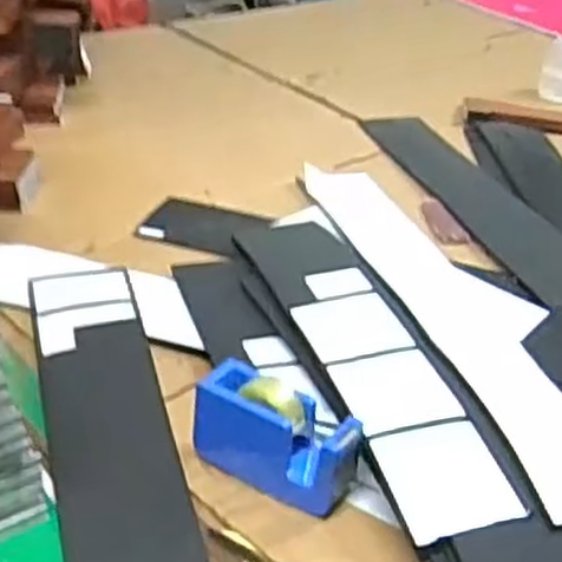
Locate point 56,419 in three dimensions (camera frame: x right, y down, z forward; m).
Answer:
(-0.191, 0.119, 0.752)

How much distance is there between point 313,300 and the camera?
85.4cm

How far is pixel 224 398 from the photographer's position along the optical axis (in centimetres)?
66.7

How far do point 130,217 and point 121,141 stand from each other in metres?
0.215

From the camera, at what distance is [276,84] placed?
58.48 inches

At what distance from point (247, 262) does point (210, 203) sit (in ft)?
0.645

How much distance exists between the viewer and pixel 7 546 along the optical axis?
0.645 m

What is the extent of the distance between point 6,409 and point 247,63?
41.59 inches

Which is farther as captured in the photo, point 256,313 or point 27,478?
point 256,313

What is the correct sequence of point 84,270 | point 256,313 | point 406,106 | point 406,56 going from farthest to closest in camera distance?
1. point 406,56
2. point 406,106
3. point 84,270
4. point 256,313

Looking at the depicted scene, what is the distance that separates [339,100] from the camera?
145.4cm

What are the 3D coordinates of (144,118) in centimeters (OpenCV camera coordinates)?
(-19.5, -23.0, 132.4)

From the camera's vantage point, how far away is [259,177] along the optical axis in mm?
1165

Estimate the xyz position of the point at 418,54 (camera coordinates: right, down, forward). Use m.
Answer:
(0.254, -0.408, 1.651)

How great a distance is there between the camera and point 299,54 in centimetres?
159.5

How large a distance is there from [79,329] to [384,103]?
758 mm

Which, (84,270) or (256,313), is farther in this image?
(84,270)

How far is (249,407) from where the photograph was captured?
2.160 feet

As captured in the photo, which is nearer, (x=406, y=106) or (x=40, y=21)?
(x=40, y=21)

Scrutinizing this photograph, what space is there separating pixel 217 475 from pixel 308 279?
25.0 cm

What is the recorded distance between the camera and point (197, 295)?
2.936ft

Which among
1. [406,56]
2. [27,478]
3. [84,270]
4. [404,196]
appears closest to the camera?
[27,478]

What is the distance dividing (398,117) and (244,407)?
0.823 metres
